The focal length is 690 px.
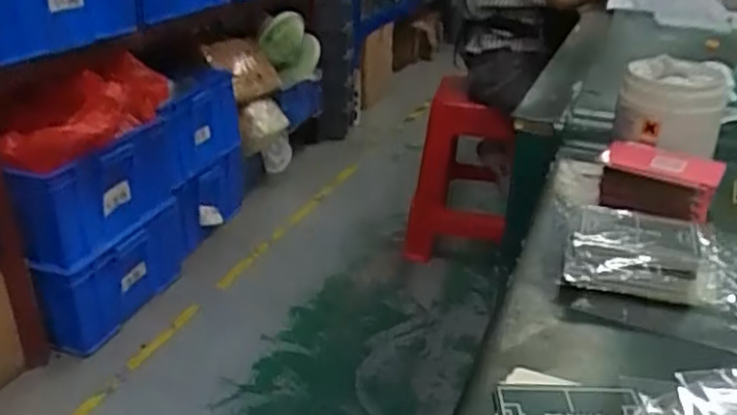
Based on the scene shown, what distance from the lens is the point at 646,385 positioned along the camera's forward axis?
39.1cm

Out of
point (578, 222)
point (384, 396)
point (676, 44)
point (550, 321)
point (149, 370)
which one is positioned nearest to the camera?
point (550, 321)

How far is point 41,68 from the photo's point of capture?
1.525 metres

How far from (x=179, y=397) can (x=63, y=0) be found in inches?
33.93

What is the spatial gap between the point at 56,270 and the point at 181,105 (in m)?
0.592

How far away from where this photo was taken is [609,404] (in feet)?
1.260

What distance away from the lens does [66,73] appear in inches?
60.05

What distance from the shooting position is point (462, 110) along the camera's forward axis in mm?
1950

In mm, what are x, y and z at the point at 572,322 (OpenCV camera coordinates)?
(139, 78, 467)

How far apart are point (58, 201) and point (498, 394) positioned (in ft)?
4.185

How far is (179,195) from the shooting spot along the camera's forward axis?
189.7 centimetres

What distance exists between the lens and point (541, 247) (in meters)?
0.533

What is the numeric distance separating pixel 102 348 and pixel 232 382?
333mm

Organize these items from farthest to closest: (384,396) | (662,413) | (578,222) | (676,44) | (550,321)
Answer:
(384,396), (676,44), (578,222), (550,321), (662,413)

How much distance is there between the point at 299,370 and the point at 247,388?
0.130 m

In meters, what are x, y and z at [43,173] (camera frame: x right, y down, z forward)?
(-0.642, -0.067, 1.382)

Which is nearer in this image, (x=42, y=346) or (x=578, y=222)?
(x=578, y=222)

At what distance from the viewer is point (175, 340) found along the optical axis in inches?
67.26

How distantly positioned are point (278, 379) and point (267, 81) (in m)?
1.160

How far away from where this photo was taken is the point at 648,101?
2.044 feet

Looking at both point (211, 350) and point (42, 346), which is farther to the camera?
point (211, 350)

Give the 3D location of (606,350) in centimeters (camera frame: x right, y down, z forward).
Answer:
(15.1, 9.0, 43.2)

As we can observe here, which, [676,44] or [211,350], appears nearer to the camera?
[676,44]
